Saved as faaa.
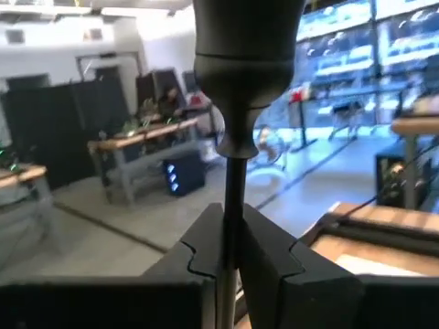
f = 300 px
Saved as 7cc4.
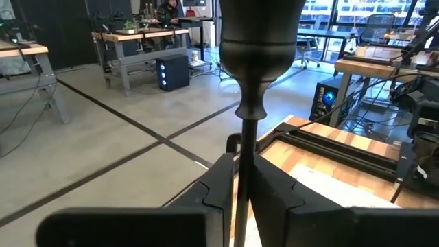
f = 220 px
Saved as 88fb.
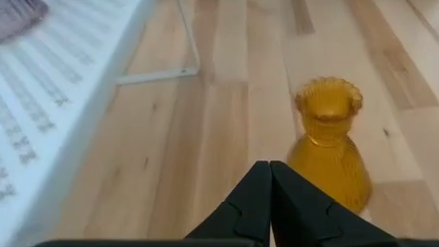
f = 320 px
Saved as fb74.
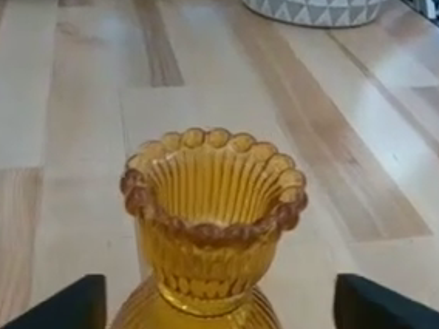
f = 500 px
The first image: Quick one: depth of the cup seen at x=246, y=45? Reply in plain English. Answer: From the lens, the cup seen at x=246, y=45 is about 0.3 feet away.
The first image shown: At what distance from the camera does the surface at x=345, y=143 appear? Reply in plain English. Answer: Looking through the camera, the surface at x=345, y=143 is about 16.6 feet away.
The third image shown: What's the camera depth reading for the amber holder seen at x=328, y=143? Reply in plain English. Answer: The amber holder seen at x=328, y=143 has a depth from the camera of 0.7 feet.
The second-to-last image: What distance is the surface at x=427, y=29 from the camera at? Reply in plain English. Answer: Looking through the camera, the surface at x=427, y=29 is about 1.2 feet away.
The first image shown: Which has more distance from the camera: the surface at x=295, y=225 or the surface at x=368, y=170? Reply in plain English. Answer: Ranking the surface at x=368, y=170 and the surface at x=295, y=225 by depth, the farther comes out as the surface at x=368, y=170.
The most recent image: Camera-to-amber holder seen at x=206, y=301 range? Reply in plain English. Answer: From where the picture was taken, the amber holder seen at x=206, y=301 is about 0.4 feet away.
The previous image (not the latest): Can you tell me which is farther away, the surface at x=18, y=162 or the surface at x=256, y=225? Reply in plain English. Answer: As for the surface at x=18, y=162 and the surface at x=256, y=225, the farther away is the surface at x=18, y=162.
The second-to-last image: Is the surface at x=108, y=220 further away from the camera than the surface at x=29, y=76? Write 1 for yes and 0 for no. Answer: 1
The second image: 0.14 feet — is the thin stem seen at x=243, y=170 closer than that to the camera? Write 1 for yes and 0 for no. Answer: 0
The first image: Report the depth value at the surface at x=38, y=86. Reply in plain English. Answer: The surface at x=38, y=86 sits 14.0 feet from the camera.
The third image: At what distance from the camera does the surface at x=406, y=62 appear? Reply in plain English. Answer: The surface at x=406, y=62 sits 1.1 feet from the camera.
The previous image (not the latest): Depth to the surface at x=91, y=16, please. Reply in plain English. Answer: The camera sees the surface at x=91, y=16 at a depth of 0.8 feet.
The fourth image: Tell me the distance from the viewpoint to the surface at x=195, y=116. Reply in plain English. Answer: From where the picture was taken, the surface at x=195, y=116 is about 1.1 feet away.
